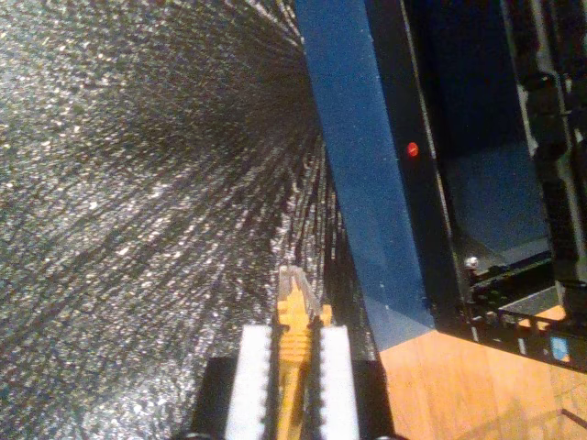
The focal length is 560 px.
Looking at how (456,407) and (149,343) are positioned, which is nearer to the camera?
(149,343)

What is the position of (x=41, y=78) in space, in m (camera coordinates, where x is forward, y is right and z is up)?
(0.302, -0.139, 0.075)

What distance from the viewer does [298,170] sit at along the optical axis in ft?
1.200

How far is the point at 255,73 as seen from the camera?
35.5 centimetres

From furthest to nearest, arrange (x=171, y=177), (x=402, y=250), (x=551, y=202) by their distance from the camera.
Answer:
(x=402, y=250) > (x=171, y=177) > (x=551, y=202)

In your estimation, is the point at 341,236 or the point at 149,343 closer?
the point at 149,343

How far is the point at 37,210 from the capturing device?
0.990ft

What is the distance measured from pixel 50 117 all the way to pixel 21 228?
6.2 cm

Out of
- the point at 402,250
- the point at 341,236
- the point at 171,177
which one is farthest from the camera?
the point at 402,250

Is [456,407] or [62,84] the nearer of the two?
[62,84]

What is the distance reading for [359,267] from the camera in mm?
404

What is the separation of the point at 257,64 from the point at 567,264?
0.216 meters

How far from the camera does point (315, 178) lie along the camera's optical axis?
0.371 m

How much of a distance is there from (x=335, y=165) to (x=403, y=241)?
8.0cm

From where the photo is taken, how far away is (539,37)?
28.3 centimetres

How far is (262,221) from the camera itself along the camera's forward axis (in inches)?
13.92

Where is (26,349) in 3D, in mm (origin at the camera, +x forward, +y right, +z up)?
(297, -145, -70)

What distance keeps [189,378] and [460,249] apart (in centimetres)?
21.3

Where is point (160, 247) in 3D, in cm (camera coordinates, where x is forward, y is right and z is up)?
(32.8, -8.2, -1.7)

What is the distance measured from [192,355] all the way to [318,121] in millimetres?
171

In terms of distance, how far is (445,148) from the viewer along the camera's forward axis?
41.2 cm

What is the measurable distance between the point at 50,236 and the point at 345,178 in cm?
19.4

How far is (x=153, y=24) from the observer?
0.327 meters
